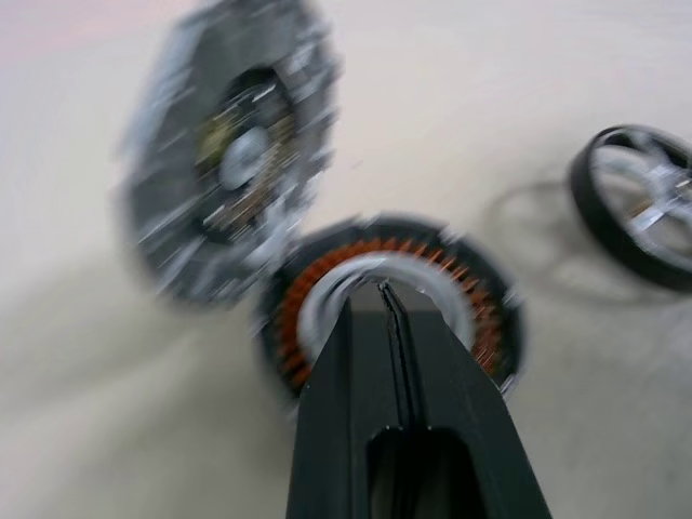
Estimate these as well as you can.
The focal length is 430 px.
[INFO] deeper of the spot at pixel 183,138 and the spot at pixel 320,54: the spot at pixel 320,54
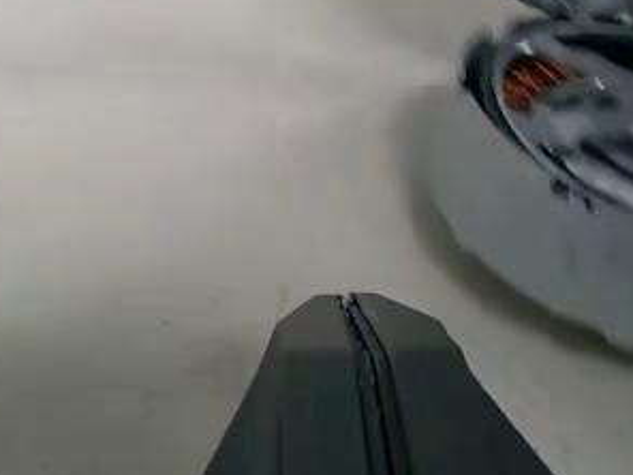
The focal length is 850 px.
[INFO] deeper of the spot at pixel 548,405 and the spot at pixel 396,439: the spot at pixel 548,405
